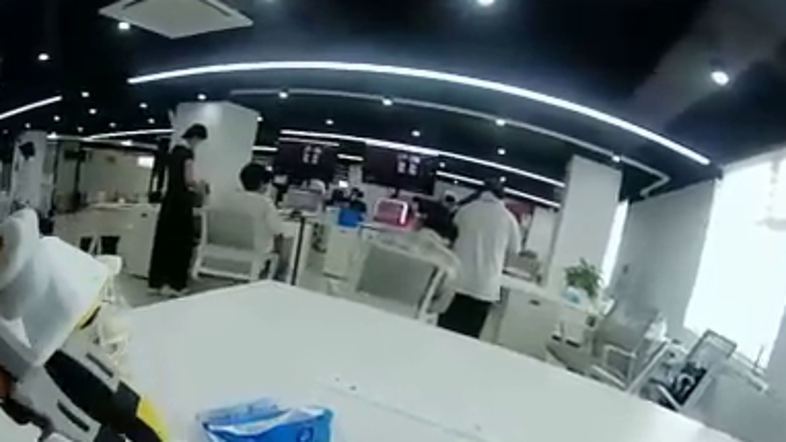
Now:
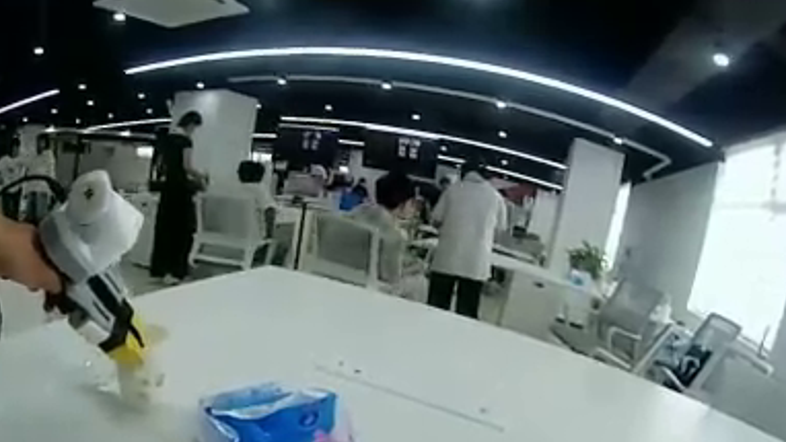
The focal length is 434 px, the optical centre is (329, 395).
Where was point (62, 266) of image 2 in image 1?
moved
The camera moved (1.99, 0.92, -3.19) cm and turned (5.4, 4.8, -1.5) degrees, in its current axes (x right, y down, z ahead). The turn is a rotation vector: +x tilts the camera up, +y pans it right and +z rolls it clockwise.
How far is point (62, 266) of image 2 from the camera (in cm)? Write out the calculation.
Same point in image 1: it moved, so can't triangulate
Depth ≈ 33.3 cm
